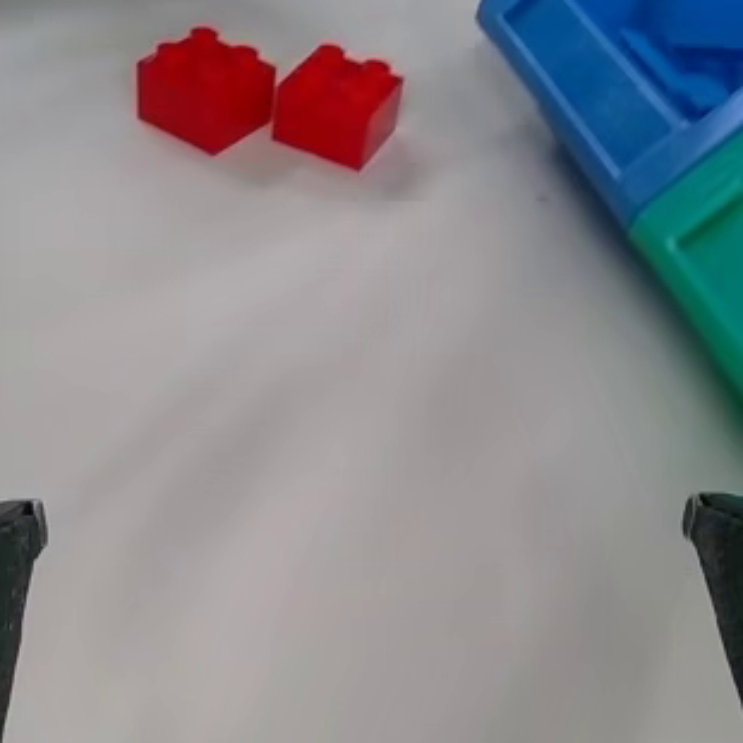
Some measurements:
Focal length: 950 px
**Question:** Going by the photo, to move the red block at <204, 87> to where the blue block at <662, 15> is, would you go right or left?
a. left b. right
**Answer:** b. right

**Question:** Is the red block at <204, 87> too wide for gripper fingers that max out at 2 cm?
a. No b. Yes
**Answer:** b. Yes

